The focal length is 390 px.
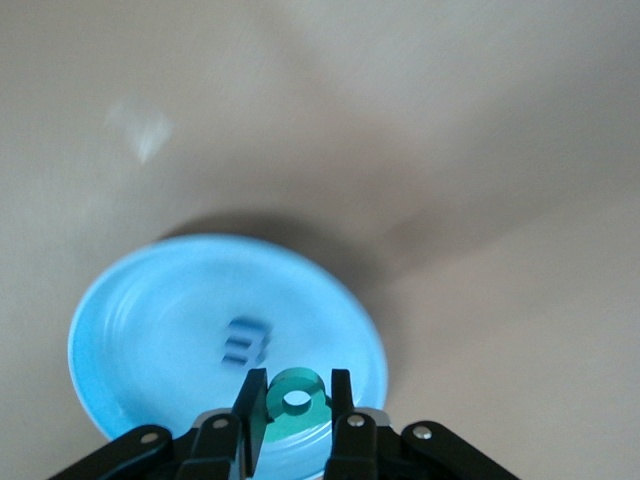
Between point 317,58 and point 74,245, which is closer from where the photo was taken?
point 317,58

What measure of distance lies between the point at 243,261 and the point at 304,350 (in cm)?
7.2

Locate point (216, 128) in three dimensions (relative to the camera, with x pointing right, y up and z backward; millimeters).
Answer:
(-56, 61, -204)

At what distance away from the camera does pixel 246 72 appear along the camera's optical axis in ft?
0.636

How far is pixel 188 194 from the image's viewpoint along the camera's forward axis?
21.8 centimetres

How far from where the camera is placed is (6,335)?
0.849ft

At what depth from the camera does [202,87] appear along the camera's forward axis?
0.646 feet

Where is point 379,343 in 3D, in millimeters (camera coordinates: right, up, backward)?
(37, -65, -253)

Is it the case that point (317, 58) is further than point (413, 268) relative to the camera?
No

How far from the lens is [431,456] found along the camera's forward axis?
0.098 meters

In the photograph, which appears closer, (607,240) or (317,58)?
(317,58)

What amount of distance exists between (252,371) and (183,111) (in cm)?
13.6

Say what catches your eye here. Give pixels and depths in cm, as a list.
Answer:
- blue plate (151, 331): 24.8 cm

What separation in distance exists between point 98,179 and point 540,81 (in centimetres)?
24.0

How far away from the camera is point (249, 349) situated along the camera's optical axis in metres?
0.248

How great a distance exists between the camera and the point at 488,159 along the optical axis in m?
0.207

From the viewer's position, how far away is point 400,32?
0.608ft

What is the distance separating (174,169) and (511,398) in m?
0.267
